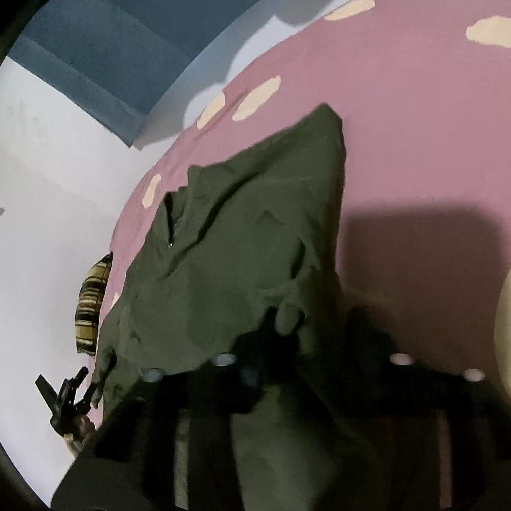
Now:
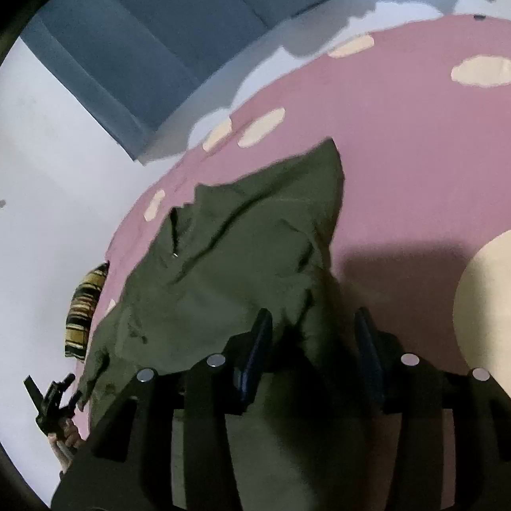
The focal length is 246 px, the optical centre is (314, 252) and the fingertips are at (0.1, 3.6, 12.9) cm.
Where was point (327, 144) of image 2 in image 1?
[322, 111]
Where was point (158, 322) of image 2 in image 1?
[153, 321]
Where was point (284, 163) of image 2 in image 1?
[277, 136]
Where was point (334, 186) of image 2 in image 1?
[331, 160]
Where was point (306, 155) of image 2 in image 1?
[298, 125]
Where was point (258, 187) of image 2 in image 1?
[248, 164]
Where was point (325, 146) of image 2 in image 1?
[319, 112]
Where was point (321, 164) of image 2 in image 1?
[314, 134]
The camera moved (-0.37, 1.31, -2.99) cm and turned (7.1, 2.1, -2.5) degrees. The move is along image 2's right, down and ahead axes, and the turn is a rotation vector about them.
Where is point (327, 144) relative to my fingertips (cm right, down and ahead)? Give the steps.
In image 1: (322, 111)
Lens distortion: too large to triangulate
Estimated depth ≈ 19.6 cm
Right of the camera ≈ 1.1 cm
Down from the camera ≈ -9.2 cm
Offset = (right, down, depth) − fingertips = (1.1, -9.2, 19.6) − (0.1, 3.6, 12.9) = (1.0, -12.8, 6.7) cm
Between the fingers? no
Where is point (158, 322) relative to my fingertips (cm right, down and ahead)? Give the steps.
In image 1: (153, 321)
Lens distortion: large, but it mostly cancels out here
Corrected for the turn = (153, 321) rotated by (-7.1, -2.1, 2.5) degrees = (129, 350)
Shift in x = 129 − 158 = -29 px
Pixels from centre = 129 − 314 = -185 px
Depth = (focal length × move right − pixels from centre × move ahead) / shift = (246 × (-0.37) − (-185) × (-2.99)) / (-29) = (-91.02 − 553.15) / (-29) = -644.17 / (-29) = 22.2 cm
Right of the camera ≈ -17.2 cm
Down from the camera ≈ 7.8 cm
Offset = (right, down, depth) − fingertips = (-17.2, 7.8, 22.2) − (0.1, 3.6, 12.9) = (-17.3, 4.2, 9.3) cm
Between the fingers? no
